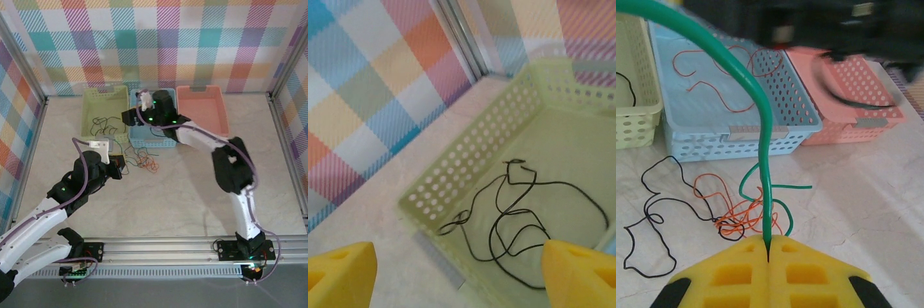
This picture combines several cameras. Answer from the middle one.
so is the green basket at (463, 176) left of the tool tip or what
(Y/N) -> N
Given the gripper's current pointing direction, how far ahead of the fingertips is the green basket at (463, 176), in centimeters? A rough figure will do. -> Looks like 24 cm.
